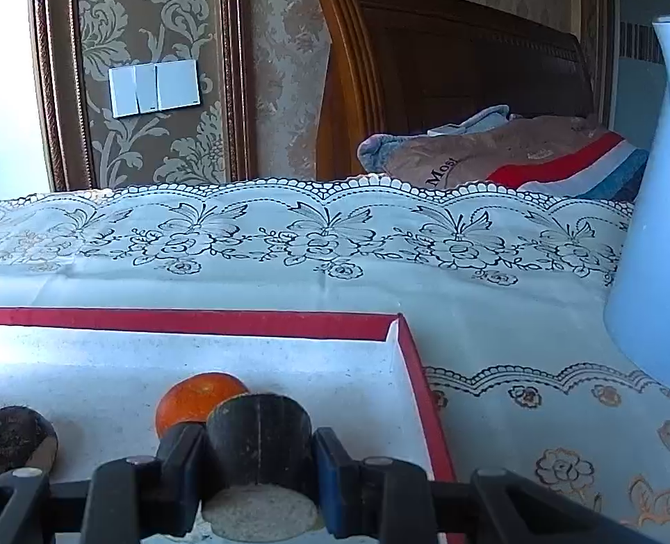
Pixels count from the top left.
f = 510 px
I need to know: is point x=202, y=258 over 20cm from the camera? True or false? true
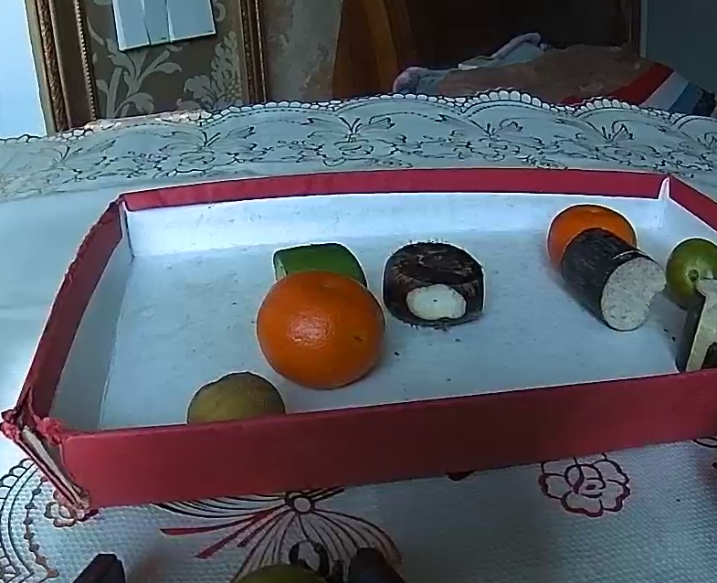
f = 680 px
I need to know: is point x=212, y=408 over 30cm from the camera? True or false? false
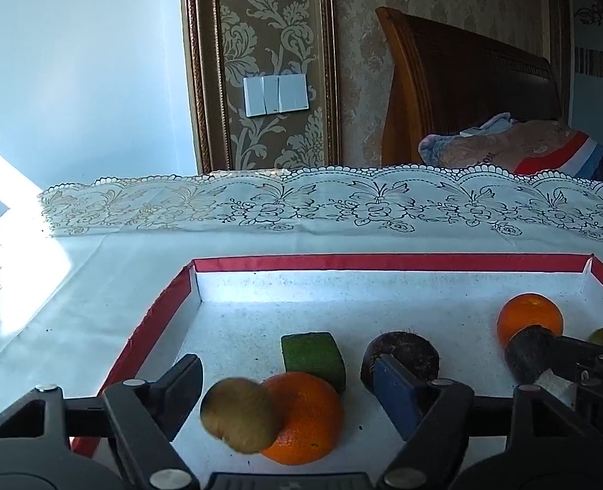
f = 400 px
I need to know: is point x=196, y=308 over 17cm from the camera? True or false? true
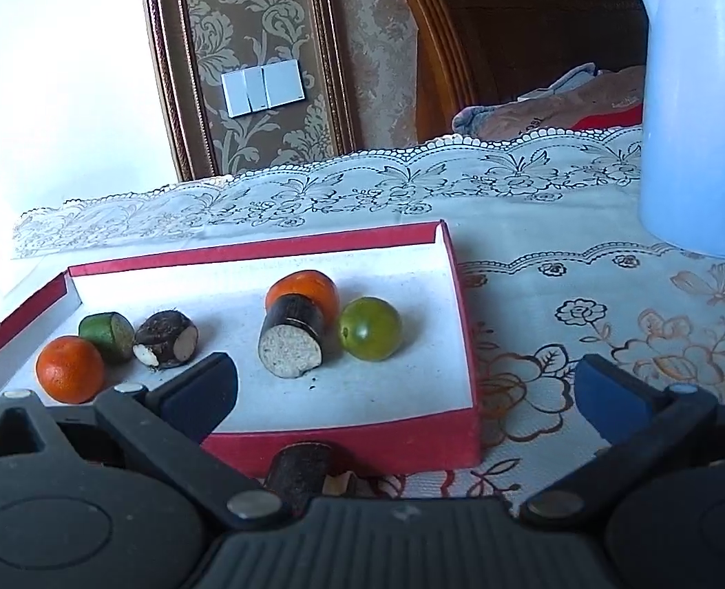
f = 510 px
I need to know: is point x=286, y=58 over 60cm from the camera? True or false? true
